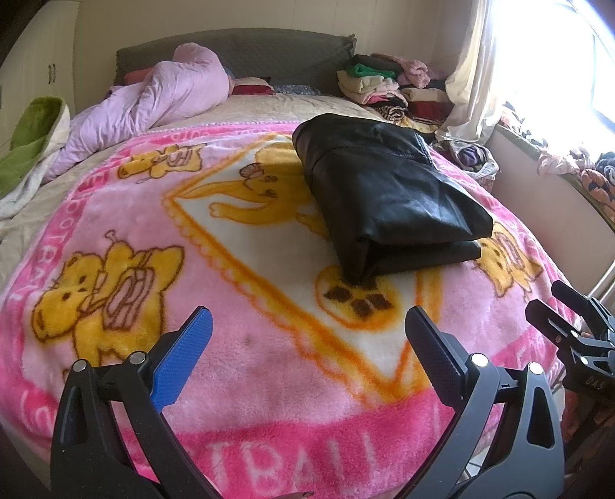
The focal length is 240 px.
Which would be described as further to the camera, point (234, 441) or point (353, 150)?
point (353, 150)

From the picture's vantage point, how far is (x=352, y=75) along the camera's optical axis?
1.482m

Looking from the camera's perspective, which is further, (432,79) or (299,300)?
(432,79)

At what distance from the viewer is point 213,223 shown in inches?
11.28

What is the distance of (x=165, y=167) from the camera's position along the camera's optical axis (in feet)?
1.339

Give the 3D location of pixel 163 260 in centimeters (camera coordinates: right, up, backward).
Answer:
(-16.2, -1.8, -23.1)

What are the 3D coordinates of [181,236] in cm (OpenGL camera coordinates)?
(-15.5, 1.0, -26.3)

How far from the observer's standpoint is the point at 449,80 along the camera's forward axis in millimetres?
1311

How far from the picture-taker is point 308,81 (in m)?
1.673

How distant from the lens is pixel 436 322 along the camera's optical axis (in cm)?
21.0

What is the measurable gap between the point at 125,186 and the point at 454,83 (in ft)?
7.165

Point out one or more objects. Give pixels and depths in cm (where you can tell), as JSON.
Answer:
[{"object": "pink cartoon blanket", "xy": [238, 384], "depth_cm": 14.8}, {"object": "lilac quilt", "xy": [153, 99], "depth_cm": 62.6}, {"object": "green blanket", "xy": [26, 146]}, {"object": "black leather-like garment", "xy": [384, 192], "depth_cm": 22.8}]

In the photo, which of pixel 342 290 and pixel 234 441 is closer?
pixel 234 441

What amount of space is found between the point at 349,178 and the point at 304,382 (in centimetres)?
20.1

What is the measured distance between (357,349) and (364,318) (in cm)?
3.3

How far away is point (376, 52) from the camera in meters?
1.538

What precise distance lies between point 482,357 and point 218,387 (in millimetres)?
167

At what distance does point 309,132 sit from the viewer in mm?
365
